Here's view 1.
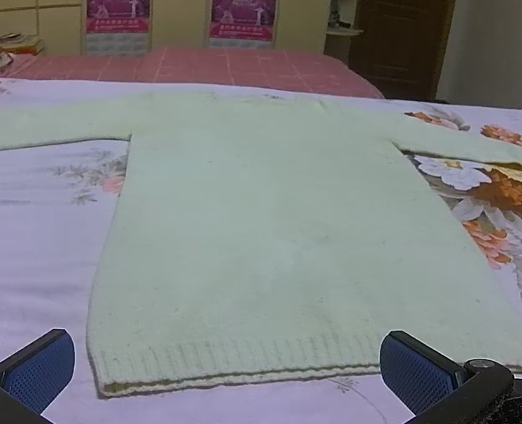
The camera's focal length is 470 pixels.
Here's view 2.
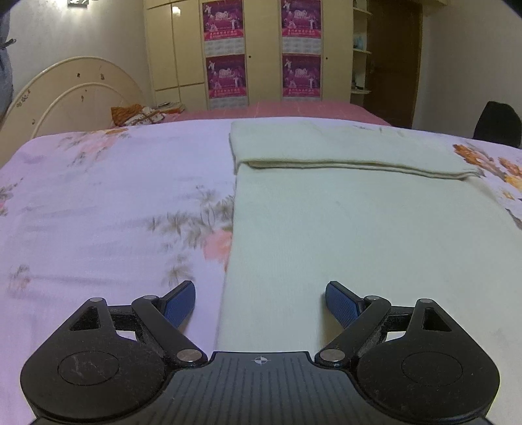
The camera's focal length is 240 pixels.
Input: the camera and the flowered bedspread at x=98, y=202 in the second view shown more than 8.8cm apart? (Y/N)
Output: Y
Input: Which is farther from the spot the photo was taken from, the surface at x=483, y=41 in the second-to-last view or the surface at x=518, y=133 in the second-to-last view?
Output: surface at x=483, y=41 in the second-to-last view
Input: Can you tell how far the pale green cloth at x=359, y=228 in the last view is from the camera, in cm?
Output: 18.2
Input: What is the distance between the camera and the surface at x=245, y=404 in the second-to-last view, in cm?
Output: 27.6
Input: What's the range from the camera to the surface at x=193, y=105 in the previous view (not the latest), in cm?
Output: 68.9
